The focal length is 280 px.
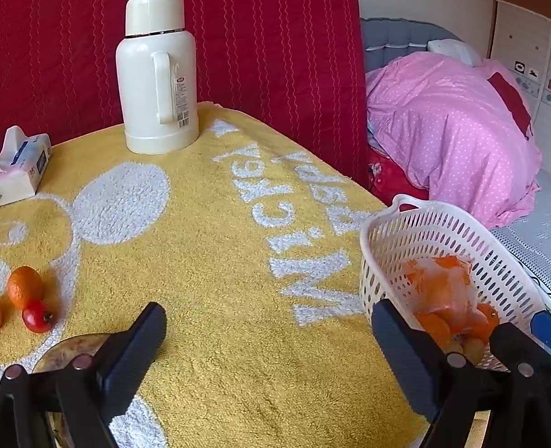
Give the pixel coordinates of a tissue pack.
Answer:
[18, 172]

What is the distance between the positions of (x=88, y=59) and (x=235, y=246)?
2.369 ft

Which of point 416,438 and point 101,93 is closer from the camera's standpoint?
point 416,438

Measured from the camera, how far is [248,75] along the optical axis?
79.4 centimetres

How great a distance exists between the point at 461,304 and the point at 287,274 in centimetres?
15.1

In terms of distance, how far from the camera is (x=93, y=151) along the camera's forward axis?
1.225ft

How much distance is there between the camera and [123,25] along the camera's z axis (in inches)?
21.34

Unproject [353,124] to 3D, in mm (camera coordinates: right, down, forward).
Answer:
(323, -411, 1066)

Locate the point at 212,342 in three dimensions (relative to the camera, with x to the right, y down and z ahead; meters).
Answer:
(-0.046, 0.087, 0.187)

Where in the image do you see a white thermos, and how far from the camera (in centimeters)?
[156, 73], 28.0 centimeters

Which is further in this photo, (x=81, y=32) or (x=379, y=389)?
(x=81, y=32)

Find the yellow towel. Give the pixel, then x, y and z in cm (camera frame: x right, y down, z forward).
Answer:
(226, 290), at (-4.1, 5.5, 22.3)

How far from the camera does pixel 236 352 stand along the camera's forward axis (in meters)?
0.18

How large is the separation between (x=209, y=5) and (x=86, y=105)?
0.47 m

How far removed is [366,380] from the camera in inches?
6.70

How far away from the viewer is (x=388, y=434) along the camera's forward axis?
0.14 meters

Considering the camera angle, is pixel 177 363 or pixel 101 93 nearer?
pixel 177 363

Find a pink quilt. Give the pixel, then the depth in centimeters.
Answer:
(452, 132), 83.4 centimeters

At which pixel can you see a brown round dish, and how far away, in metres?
[58, 357], 0.130 metres

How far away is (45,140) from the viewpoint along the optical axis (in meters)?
0.33

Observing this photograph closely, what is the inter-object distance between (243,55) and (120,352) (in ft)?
2.94

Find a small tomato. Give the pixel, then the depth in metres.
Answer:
(37, 319), 0.152 metres

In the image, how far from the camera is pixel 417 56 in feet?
3.85
